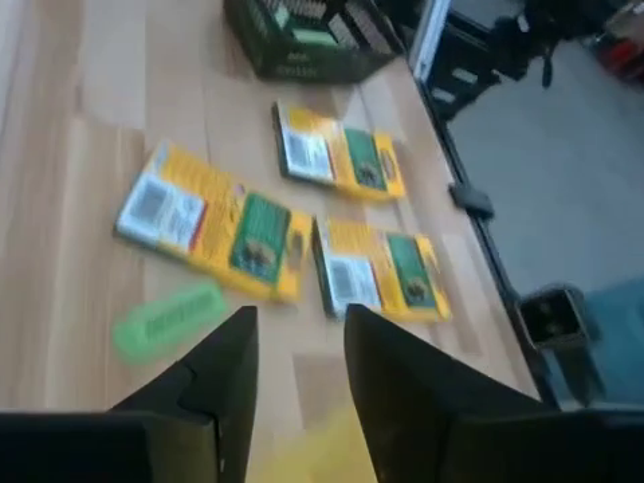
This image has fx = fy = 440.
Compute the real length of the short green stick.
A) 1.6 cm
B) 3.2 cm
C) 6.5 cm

C)

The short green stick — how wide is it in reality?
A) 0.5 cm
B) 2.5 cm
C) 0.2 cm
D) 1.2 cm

B)

